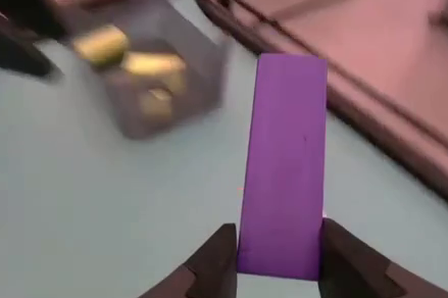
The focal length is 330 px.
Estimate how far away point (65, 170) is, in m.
0.314
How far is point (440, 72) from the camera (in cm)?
186.7
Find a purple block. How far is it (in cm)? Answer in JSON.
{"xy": [283, 188], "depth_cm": 10.3}
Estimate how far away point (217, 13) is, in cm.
47.0
